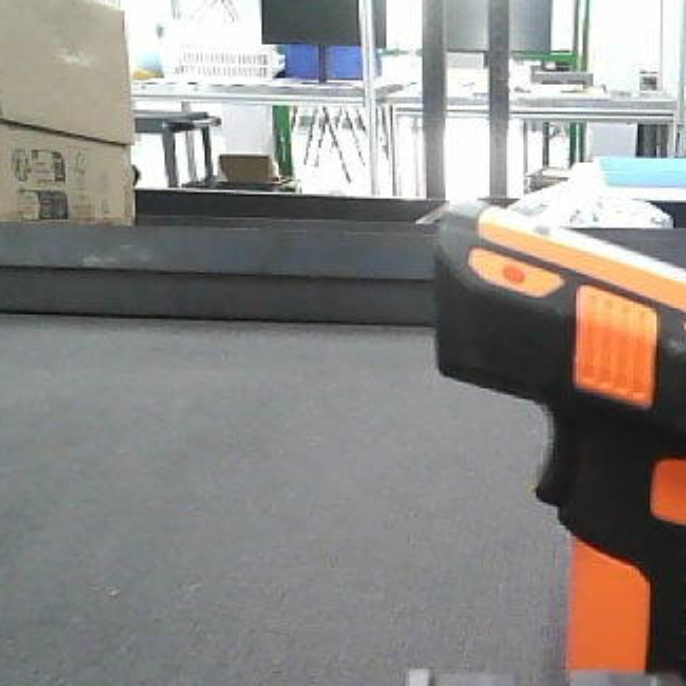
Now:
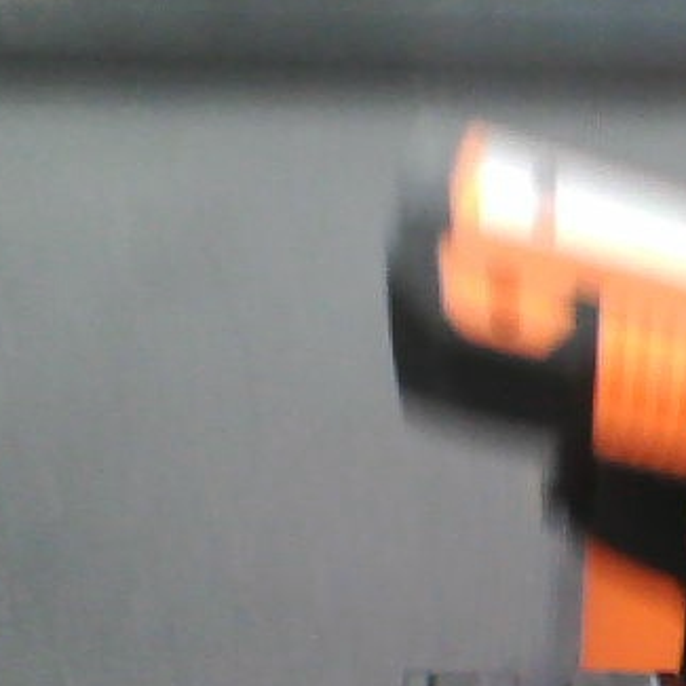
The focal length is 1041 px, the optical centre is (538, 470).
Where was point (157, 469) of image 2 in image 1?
[206, 575]
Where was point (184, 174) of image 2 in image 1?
[236, 378]
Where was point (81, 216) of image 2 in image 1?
[146, 405]
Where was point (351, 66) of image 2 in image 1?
[381, 305]
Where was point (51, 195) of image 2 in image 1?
[121, 391]
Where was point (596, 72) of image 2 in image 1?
hidden
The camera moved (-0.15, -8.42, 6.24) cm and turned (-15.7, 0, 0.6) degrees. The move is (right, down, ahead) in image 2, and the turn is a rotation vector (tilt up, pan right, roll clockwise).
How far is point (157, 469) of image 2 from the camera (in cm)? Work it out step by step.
Same point in image 1: (206, 575)
Lens distortion: small
Without the rotation = (206, 575) rotated by (15.7, 0, -0.6) degrees = (202, 291)
Shift in y = 291 - 469 = -178 px
Pixels from centre = 291 - 470 = -179 px
Depth = (focal length · move down - pixels from centre · move ahead) / shift = (1041 · (-8.42) - (-179) · 6.24) / (-178) = (-8765.22 - (-1116.96)) / (-178) = -7648.26 / (-178) = 43.0 cm
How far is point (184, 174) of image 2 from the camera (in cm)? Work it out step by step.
Same point in image 1: (236, 378)
Lens distortion: small
Without the rotation = (236, 378) rotated by (15.7, 0, -0.6) degrees = (214, 79)
Shift in y = 79 - 174 = -95 px
Pixels from centre = 79 - 470 = -391 px
Depth = (focal length · move down - pixels from centre · move ahead) / shift = (1041 · (-8.42) - (-391) · 6.24) / (-95) = (-8765.22 - (-2439.84)) / (-95) = -6325.38 / (-95) = 66.6 cm
